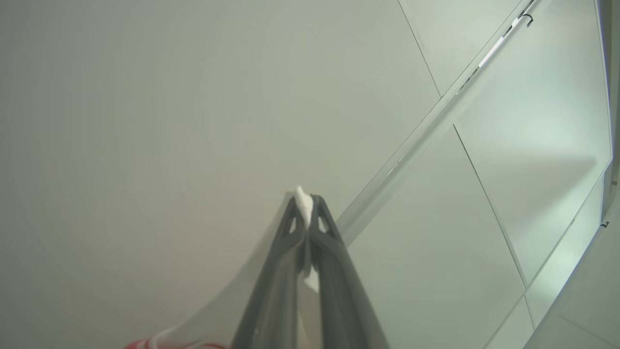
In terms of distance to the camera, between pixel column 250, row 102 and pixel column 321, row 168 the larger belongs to pixel column 321, row 168.
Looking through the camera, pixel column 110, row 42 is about 27 cm away.
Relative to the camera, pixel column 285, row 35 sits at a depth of 36 cm.
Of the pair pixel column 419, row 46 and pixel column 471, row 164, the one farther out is pixel column 471, row 164.
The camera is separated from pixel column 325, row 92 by 41 cm.
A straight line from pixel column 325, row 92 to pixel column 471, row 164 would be 47 cm long.
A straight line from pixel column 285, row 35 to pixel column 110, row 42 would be 23 cm long.
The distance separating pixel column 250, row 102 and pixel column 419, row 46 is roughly 37 cm.
